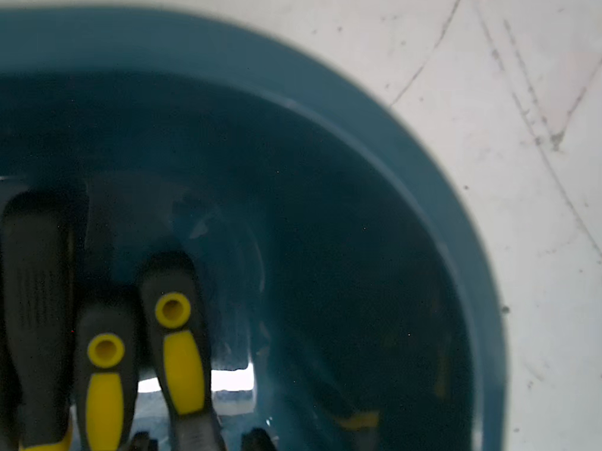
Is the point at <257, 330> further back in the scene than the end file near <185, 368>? yes
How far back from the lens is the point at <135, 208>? 9.5cm from the camera.
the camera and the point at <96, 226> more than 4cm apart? yes
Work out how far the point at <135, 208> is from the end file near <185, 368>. I get 4.0cm.
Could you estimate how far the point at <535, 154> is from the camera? It's about 14.6cm away.
